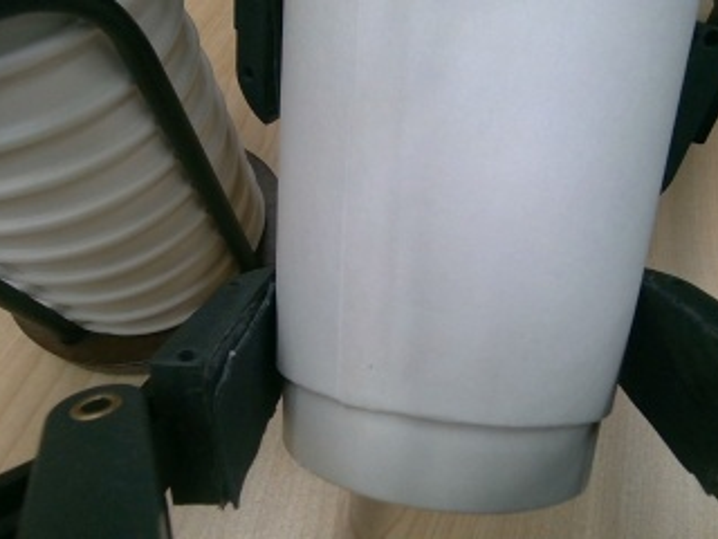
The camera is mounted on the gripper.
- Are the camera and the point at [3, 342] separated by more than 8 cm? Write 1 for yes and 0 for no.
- 1
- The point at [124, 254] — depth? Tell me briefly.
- Roughly 13.9 cm from the viewpoint.
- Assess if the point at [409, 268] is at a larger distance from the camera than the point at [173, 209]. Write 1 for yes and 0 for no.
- 0
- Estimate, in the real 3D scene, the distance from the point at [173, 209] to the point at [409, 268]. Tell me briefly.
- Around 9.5 cm.
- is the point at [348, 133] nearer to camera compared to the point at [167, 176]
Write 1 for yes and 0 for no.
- 1
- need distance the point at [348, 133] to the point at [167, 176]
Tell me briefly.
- I'd say 8.2 cm.
